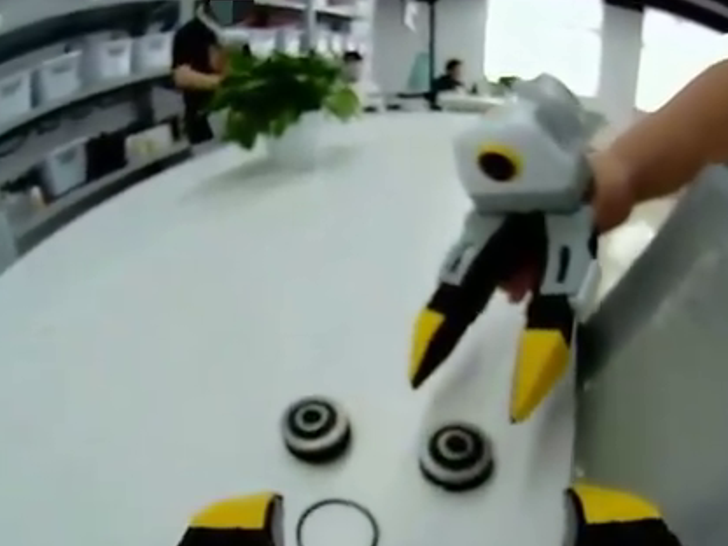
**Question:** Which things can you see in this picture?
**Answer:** There are two round striped objects, a thin dark ring, a hand-held gripper, a leafy plant, a white table, shelves with bins and some people in the background.

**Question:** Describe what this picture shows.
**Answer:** A person's arm holds a grey gripper over a white table with two round black-and-white striped objects on it, in a room with shelves, a plant and people in the background.

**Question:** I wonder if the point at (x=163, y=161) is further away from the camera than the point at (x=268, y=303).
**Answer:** yes

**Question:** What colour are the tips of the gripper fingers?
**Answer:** The tips of the gripper fingers are yellow and black.

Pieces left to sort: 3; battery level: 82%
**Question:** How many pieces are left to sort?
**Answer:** 3 pieces

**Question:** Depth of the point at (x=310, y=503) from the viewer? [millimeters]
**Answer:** 180 mm

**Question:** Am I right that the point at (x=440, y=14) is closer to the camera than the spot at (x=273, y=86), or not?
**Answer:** no

